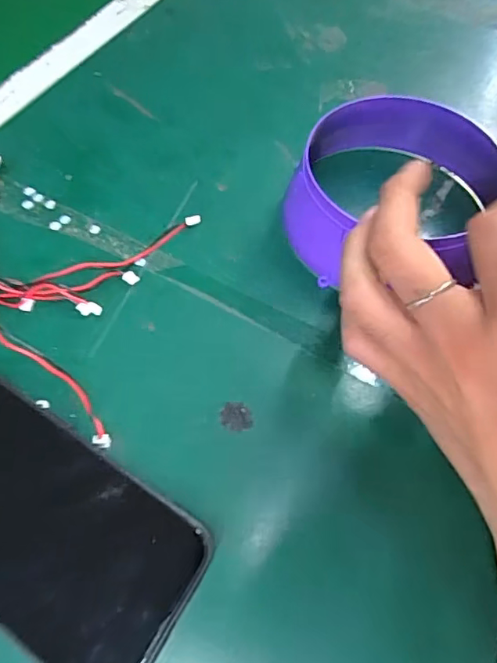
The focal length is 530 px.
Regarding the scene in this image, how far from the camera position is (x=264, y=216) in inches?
13.02

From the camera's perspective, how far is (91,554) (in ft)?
0.76

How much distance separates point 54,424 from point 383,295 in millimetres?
160

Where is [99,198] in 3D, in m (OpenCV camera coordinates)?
(-0.096, -0.086, 0.330)

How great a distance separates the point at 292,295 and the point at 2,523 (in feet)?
0.59

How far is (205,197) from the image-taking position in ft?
1.09

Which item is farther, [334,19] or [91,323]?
[334,19]

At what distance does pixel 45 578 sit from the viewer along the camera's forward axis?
22.8 cm

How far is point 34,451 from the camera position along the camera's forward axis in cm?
24.8

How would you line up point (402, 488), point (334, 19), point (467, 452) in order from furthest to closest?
point (334, 19)
point (402, 488)
point (467, 452)

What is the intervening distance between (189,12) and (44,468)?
38.4cm

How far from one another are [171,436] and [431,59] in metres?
0.36

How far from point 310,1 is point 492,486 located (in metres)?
0.43

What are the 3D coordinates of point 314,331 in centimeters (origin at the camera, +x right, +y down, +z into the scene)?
(3.5, -0.1, 29.3)

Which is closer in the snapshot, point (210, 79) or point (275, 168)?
point (275, 168)

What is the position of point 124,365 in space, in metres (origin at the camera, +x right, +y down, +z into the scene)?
(-0.065, 0.017, 0.280)

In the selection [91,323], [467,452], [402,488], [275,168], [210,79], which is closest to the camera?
[467,452]

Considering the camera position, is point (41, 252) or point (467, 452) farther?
point (41, 252)

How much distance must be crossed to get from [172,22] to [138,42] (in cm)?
3.7

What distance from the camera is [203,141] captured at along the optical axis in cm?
35.7

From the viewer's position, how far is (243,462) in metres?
0.26

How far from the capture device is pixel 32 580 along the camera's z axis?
227mm

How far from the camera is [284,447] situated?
26.5 cm
